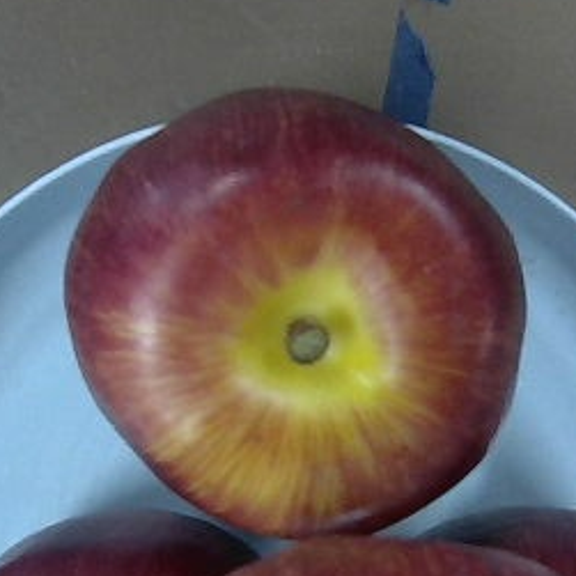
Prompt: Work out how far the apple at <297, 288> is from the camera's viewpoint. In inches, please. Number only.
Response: 6

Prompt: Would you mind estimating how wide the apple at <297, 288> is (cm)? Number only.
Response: 7

